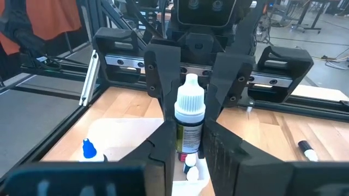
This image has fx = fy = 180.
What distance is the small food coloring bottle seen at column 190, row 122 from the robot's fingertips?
1.3 cm in a straight line.
